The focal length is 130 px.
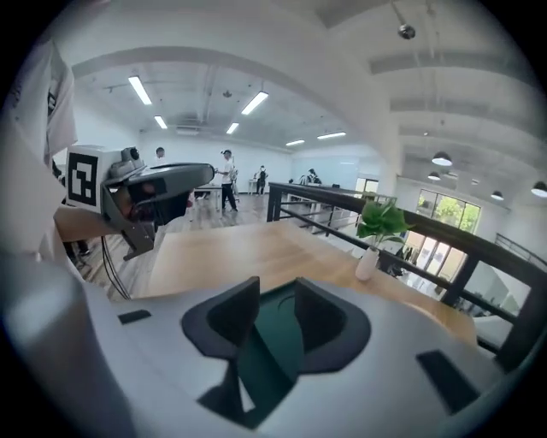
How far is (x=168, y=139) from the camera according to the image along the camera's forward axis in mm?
4242

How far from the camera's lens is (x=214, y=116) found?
3.86 metres

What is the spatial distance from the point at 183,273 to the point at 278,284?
31.0 centimetres

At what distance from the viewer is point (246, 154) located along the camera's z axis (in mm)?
5764

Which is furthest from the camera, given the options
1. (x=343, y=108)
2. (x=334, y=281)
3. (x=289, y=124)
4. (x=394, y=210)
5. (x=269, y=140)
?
(x=269, y=140)

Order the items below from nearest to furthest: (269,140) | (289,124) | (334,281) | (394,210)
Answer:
1. (394,210)
2. (334,281)
3. (289,124)
4. (269,140)

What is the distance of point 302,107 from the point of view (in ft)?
9.76

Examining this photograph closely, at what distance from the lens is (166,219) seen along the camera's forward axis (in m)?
0.15

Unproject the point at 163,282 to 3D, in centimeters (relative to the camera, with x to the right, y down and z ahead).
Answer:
(-33.0, 19.7, 28.7)

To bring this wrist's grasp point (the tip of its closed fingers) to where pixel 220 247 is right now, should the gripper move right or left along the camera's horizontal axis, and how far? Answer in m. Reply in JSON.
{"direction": "left", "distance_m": 0.235}

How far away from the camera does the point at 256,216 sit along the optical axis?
3.75 metres

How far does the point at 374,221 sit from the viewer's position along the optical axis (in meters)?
0.33

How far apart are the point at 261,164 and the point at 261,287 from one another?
20.783 feet

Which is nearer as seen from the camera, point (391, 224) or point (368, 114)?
point (391, 224)

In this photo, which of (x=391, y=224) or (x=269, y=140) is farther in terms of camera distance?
(x=269, y=140)

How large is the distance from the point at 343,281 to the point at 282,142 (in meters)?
6.70

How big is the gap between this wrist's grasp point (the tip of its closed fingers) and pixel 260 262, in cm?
40.5

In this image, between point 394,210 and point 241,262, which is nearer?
point 394,210

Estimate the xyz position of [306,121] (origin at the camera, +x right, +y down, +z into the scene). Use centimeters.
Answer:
(104.8, -319.7, 370.2)

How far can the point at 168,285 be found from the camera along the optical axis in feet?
0.94

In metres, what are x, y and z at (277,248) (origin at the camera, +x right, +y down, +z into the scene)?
(0.011, 0.155, 0.612)

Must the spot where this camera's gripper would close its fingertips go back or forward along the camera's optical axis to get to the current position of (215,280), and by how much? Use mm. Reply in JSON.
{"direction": "forward", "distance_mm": 250}

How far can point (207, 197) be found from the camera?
4706 millimetres

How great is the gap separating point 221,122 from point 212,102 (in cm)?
146.0

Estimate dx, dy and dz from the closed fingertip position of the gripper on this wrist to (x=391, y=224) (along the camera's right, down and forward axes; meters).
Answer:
(0.348, -0.029, 0.199)

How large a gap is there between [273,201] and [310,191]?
1.606 ft

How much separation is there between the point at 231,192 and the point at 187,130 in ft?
12.36
